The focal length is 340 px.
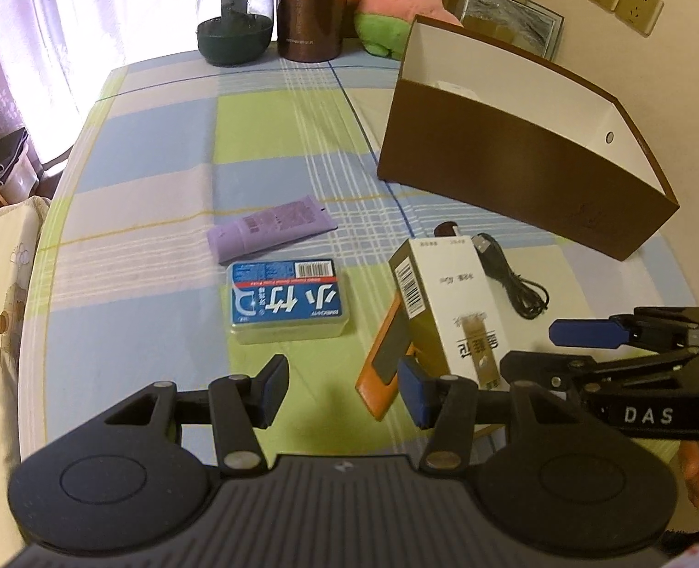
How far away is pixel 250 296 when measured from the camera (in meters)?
0.229

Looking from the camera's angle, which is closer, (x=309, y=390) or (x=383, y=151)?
(x=309, y=390)

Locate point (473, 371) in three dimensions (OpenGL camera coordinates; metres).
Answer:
(0.080, -0.057, -0.207)

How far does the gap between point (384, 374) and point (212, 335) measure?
0.421ft

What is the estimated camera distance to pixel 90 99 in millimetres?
1021

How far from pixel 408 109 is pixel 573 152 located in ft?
0.510

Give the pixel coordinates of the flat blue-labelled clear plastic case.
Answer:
(285, 301)

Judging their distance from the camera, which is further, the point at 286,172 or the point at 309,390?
the point at 286,172

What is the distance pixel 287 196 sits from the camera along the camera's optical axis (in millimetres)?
317

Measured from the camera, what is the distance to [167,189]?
11.88 inches

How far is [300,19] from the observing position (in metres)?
0.395

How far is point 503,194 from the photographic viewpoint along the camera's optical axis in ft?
1.040

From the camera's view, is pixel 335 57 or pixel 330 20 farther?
pixel 335 57

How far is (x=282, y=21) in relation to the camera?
40.6cm

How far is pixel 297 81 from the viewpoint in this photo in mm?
427

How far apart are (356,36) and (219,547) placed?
684 millimetres

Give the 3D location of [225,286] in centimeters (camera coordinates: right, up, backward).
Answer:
(-9.9, -0.2, -26.2)

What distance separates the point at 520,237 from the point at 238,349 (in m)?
0.294
